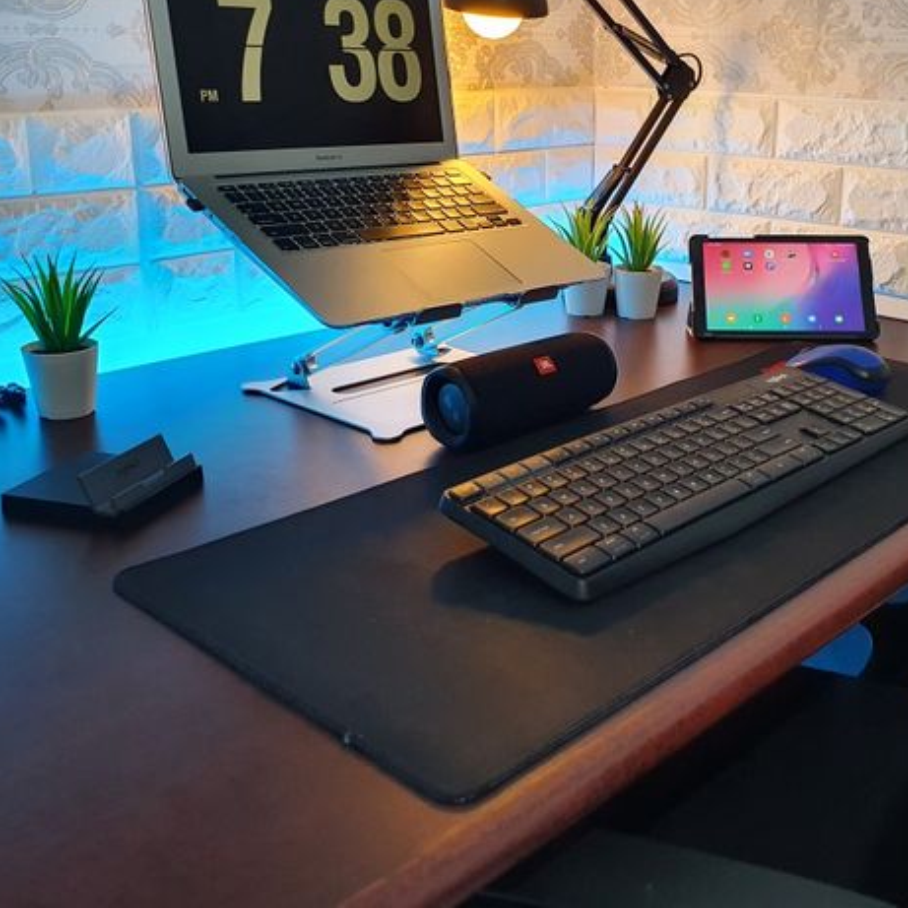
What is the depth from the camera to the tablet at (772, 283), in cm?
135.4
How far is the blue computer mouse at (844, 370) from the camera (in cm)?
112.3
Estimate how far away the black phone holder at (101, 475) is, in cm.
83.3
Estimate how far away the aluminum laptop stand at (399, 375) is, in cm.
114.5
